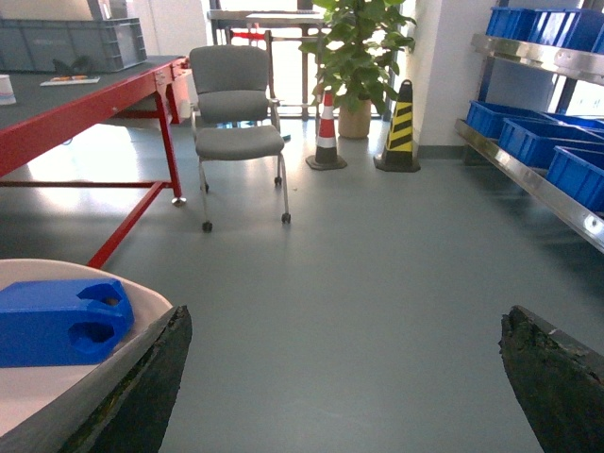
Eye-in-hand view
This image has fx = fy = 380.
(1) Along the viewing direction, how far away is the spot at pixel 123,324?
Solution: 0.250 m
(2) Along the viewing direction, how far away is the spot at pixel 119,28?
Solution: 1.834 m
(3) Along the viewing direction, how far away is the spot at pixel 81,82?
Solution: 1.584 m
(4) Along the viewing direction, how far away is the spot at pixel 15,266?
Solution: 0.282 m
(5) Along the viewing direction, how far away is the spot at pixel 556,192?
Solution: 1.676 m
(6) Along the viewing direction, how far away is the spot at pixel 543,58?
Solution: 1.751 m
